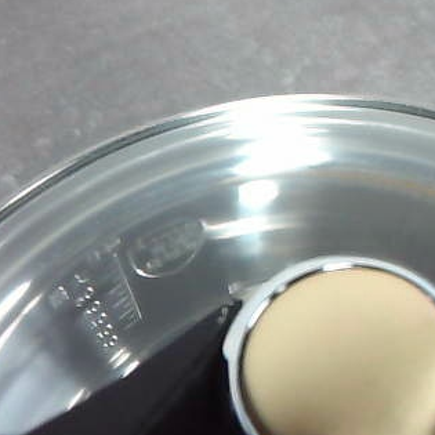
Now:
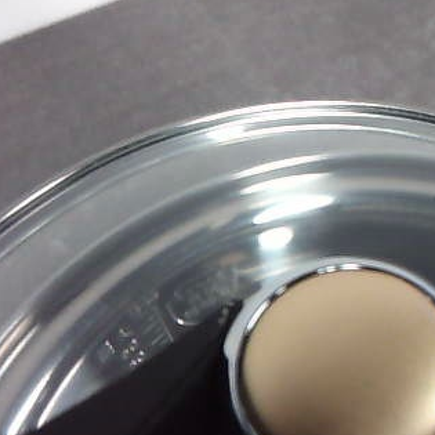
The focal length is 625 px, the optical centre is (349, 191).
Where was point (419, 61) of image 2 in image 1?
[406, 29]
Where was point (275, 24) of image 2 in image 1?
out of view
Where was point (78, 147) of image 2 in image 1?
[40, 83]
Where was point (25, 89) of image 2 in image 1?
out of view
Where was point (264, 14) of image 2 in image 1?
out of view
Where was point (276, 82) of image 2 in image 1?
[257, 35]
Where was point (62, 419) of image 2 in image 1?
on the gripper
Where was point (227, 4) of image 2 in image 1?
out of view
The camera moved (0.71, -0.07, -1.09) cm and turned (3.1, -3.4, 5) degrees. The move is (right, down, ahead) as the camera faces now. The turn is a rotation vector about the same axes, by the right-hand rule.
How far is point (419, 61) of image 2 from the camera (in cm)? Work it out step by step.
In image 1: (406, 29)
Lens distortion: small
Without the rotation = (406, 29) rotated by (-3.1, 3.4, -5) degrees = (430, 58)
Shift in x = 430 − 419 = 11 px
Pixels from centre = 430 − 349 = 81 px
Depth = (focal length × move right − pixels from centre × move ahead) / shift = (625 × 0.71 − 81 × (-1.09)) / 11 = (443.75 − (-88.29)) / 11 = 532.04 / 11 = 48.4 cm
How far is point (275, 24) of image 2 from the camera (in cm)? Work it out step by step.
In image 1: out of view, so can't triangulate
Depth ≈ 52.9 cm
